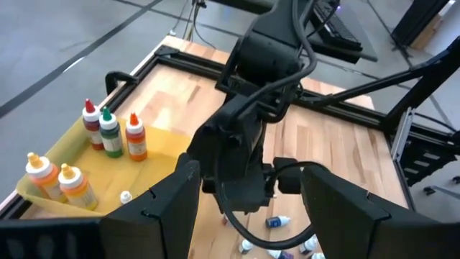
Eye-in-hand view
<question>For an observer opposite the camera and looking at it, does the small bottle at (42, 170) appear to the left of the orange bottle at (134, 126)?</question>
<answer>no</answer>
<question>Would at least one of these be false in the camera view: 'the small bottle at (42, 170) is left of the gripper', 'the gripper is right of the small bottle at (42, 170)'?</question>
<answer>no</answer>
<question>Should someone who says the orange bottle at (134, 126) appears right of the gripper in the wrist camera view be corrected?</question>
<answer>yes</answer>
